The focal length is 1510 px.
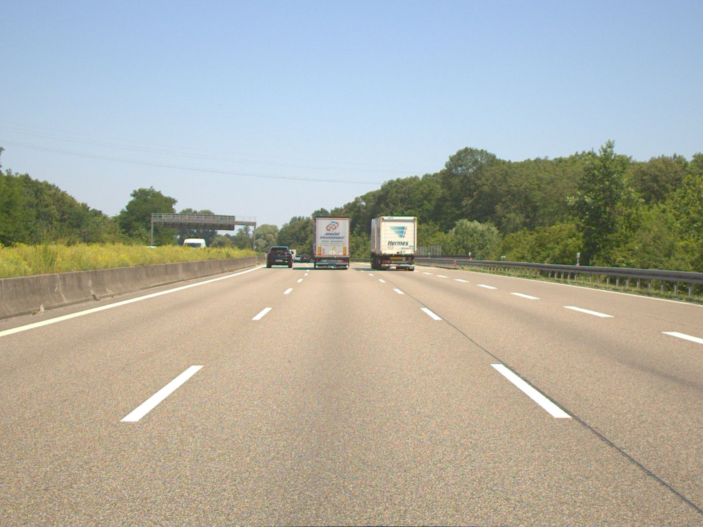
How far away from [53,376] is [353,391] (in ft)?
12.5

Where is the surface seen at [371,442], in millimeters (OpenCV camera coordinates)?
(155, 1380, 11719)

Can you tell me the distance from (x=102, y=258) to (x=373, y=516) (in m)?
35.7

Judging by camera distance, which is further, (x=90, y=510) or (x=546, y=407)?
(x=546, y=407)

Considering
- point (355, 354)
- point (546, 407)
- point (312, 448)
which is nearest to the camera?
point (312, 448)

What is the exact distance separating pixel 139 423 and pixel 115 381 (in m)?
3.84

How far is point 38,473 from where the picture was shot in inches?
393

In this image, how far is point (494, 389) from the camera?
52.1 ft

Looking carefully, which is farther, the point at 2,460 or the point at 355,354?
the point at 355,354

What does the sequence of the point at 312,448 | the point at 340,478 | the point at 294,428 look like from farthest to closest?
the point at 294,428 > the point at 312,448 > the point at 340,478

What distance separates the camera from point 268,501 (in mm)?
8903

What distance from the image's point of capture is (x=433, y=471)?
1017 centimetres

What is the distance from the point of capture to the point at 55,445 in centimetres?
1130

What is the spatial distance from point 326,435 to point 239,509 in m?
3.39

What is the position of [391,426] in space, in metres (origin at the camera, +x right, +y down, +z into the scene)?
(0.34, 1.36, 12.62)

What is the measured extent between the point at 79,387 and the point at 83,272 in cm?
2411

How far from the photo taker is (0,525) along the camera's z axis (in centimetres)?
815

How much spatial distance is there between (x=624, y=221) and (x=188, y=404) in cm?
6314

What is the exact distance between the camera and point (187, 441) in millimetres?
11668

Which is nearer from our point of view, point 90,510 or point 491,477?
point 90,510

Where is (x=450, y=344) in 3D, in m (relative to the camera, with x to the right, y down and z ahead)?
(1.49, 1.22, 22.67)

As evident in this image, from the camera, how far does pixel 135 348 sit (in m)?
21.8

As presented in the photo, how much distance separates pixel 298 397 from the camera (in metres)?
15.0
